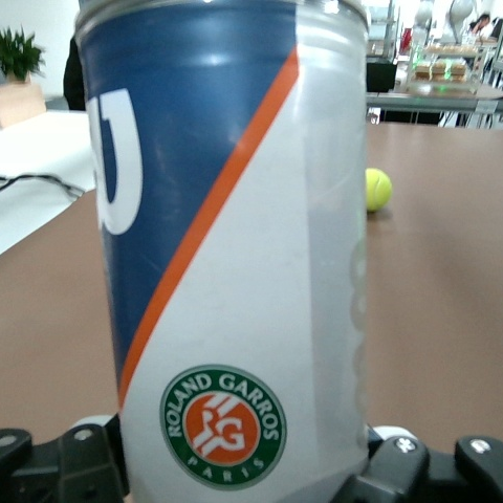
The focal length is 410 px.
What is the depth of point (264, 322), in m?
0.086
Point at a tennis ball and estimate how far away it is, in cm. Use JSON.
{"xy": [378, 183], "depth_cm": 63.1}
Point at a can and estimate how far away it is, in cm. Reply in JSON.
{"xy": [227, 104], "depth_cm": 7.9}
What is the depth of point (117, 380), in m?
0.098
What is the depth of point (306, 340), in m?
0.089
